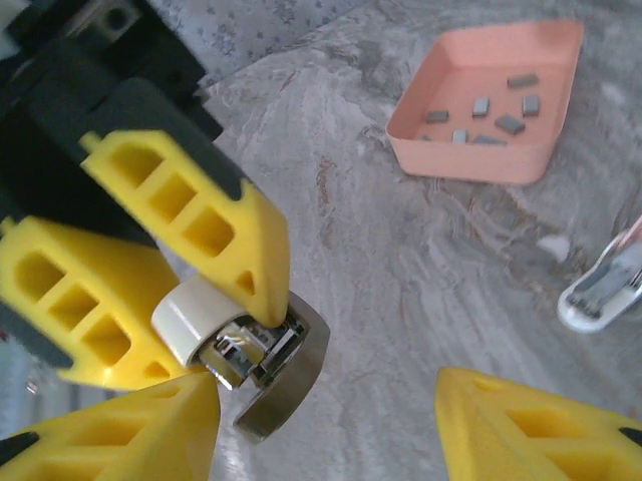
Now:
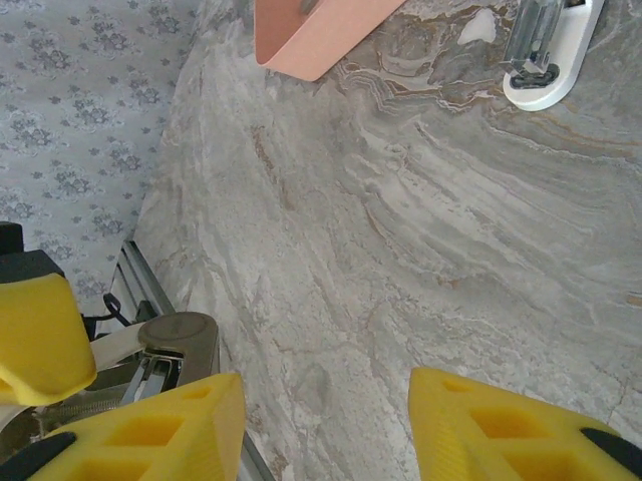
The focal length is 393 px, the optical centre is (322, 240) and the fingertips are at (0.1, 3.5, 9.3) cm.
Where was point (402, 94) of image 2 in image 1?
[477, 241]
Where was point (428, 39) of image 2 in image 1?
[516, 222]
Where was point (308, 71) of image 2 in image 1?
[412, 166]
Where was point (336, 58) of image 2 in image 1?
[437, 175]
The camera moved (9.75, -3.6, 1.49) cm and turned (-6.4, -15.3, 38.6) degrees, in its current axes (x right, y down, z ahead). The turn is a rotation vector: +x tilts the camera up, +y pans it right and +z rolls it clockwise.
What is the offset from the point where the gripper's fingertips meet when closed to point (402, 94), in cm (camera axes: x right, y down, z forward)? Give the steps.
Match in image 1: (477, 241)
Lens distortion: small
Corrected for the turn = (477, 241) rotated by (6.4, 15.3, -38.6) degrees = (555, 44)
Parallax in x = 555 − 402 = 153 px
Pixels from centre = 555 − 322 = 233 px
Depth = (focal length × move right − pixels from centre × move ahead) / parallax = (393 × 9.75 − 233 × 1.49) / 153 = (3831.75 − 347.17) / 153 = 3484.58 / 153 = 22.8 cm
Right of the camera = (x − centre x) × depth / focal length = (402 − 322) × 22.8 / 393 = 4.6 cm
Down from the camera = (y − centre y) × depth / focal length = (94 − 240) × 22.8 / 393 = -8.5 cm
From the fingertips = (right, down, depth) − fingertips = (4.6, -8.5, 22.8) − (0.1, 3.5, 9.3) = (4.5, -12.0, 13.5) cm
Is that point where the fingertips would close? no
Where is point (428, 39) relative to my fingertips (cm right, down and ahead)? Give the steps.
Match in image 1: (516, 222)
Lens distortion: small
Corrected for the turn = (516, 222) rotated by (6.4, 15.3, -38.6) degrees = (585, -9)
Parallax in x = 585 − 428 = 157 px
Pixels from centre = 585 − 322 = 263 px
Depth = (focal length × move right − pixels from centre × move ahead) / parallax = (393 × 9.75 − 263 × 1.49) / 157 = (3831.75 − 391.87) / 157 = 3439.88 / 157 = 21.9 cm
Right of the camera ≈ 6.0 cm
Down from the camera ≈ -11.4 cm
From the fingertips = (right, down, depth) − fingertips = (6.0, -11.4, 21.9) − (0.1, 3.5, 9.3) = (5.9, -14.9, 12.6) cm
Is that point where the fingertips would close? no
